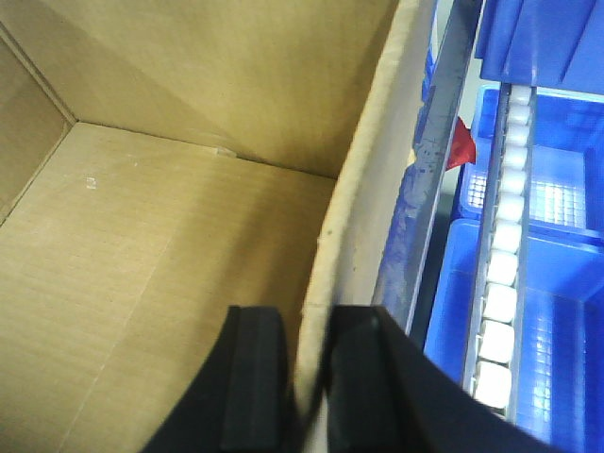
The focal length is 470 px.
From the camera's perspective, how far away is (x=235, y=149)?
36.3cm

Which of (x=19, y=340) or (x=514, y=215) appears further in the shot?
(x=514, y=215)

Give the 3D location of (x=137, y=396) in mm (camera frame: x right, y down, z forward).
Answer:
(-99, 112, 284)

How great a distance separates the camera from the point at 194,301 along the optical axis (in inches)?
12.31

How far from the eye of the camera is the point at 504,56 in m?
0.53

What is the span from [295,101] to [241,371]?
229 mm

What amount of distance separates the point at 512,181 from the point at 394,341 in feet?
1.46

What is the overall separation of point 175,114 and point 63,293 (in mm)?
150

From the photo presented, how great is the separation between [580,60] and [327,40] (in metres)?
0.39

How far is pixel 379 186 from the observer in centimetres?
15.8

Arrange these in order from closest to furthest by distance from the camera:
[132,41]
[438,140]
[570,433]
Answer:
[132,41] < [438,140] < [570,433]

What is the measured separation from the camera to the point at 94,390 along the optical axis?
28.8 centimetres

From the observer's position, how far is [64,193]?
0.37m

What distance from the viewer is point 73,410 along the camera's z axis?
0.28 m

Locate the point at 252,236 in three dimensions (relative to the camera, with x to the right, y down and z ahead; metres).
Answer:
(-0.035, 0.018, 0.335)

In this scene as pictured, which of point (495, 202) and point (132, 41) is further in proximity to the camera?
point (495, 202)

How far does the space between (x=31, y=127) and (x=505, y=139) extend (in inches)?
18.45

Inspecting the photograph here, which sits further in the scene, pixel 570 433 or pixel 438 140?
pixel 570 433

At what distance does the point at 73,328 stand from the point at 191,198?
0.12 metres

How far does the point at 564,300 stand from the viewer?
40.67 inches

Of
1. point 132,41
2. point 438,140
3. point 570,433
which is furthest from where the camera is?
point 570,433

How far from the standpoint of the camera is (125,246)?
1.114ft

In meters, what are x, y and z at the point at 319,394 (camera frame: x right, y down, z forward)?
(0.004, 0.040, 0.102)
